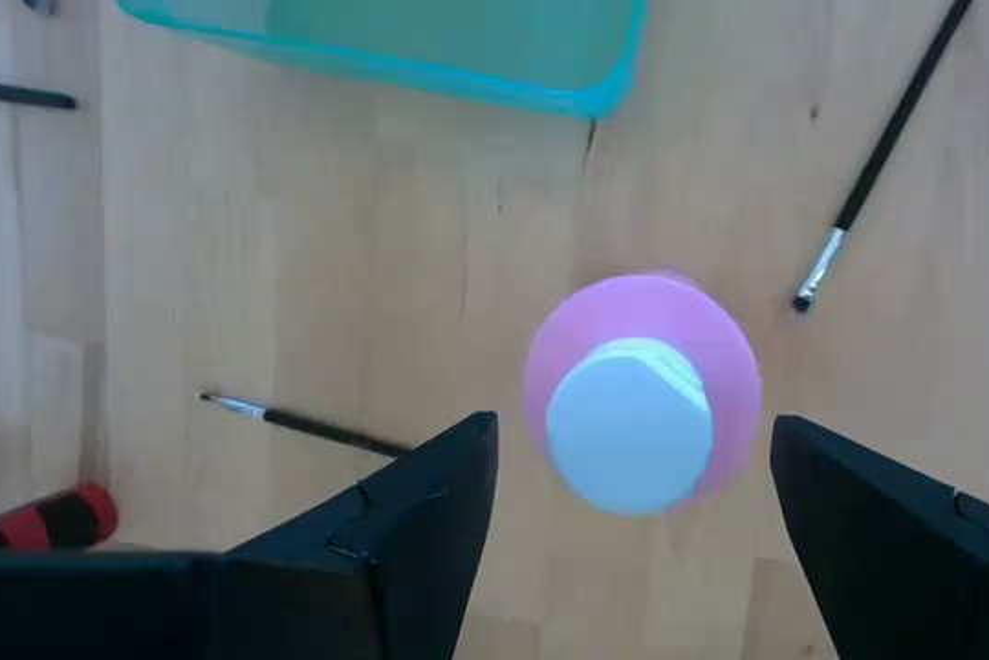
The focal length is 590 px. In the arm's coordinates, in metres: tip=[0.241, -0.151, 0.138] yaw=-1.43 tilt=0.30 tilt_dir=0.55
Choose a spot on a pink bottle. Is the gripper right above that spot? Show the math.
Pink bottle: at (640, 365)
Spot straight below the gripper: (633, 439)
Offset right in the picture ≈ 0.001 m
Offset up in the picture ≈ 0.015 m
Picture right, in the arm's axes = (cos(yaw), sin(yaw)) = (cos(-1.43), sin(-1.43)) = (0.140, -0.990)
Picture up, in the arm's axes = (-sin(yaw), cos(yaw)) = (0.990, 0.140)
Move = offset right * picture right + offset up * picture up = 0.001 * (0.140, -0.990) + 0.015 * (0.990, 0.140) = (0.015, 0.001) m
Target = tip + move = (0.241, -0.151) + (0.015, 0.001) = (0.256, -0.150) m
Distance to move = sqrt(0.015^2 + 0.001^2) = 0.015 m
Lined up (within 0.02 m)? 0.015 < 0.02, so yes
